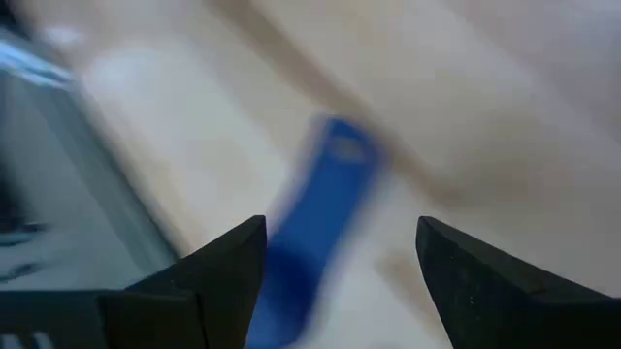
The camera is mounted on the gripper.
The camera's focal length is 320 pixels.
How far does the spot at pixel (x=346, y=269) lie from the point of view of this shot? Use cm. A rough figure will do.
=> 14 cm
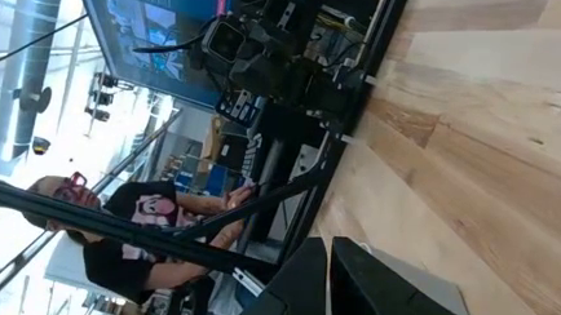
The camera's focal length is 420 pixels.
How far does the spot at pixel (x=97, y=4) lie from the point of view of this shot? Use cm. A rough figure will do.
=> 107 cm
